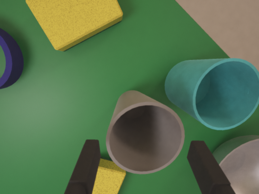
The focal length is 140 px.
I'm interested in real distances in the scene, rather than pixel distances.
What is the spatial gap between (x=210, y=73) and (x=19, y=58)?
11.29 inches

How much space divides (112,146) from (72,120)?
125mm

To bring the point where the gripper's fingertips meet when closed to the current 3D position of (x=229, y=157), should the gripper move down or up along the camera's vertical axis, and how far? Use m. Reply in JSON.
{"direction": "down", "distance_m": 0.079}

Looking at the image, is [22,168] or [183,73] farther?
[22,168]

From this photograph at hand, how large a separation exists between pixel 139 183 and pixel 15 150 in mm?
229

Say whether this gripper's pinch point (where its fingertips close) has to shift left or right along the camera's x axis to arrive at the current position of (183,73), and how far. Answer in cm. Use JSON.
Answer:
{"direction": "right", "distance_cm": 5.9}

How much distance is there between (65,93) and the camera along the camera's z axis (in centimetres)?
22.2

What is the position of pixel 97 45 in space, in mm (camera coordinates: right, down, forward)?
(-47, -77, 210)

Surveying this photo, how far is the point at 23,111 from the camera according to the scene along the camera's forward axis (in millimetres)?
222

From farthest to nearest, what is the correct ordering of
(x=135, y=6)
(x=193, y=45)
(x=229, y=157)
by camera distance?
(x=229, y=157), (x=193, y=45), (x=135, y=6)

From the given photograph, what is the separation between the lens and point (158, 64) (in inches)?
8.88

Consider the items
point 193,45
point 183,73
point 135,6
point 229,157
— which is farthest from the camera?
point 229,157

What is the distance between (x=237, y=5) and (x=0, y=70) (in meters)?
1.46

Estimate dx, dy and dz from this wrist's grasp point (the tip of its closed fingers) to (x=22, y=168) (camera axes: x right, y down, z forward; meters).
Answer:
(-0.197, 0.085, 0.136)

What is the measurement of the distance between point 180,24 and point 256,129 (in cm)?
25.0

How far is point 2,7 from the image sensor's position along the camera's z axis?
0.617 feet

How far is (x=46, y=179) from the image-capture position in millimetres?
254

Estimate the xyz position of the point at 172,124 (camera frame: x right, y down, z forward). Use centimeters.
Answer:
(4.5, 2.9, 14.7)

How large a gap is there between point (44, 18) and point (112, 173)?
0.24 metres

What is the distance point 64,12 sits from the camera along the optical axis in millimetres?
171

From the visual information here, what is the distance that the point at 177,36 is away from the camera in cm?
21.9

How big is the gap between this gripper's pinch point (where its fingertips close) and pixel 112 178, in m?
0.16

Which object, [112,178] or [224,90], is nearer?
[224,90]

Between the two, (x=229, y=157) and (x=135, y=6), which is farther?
(x=229, y=157)

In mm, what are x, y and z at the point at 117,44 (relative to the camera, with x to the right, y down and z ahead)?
(-18, -79, 213)

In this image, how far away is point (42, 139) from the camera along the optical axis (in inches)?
9.29

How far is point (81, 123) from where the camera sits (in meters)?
0.24
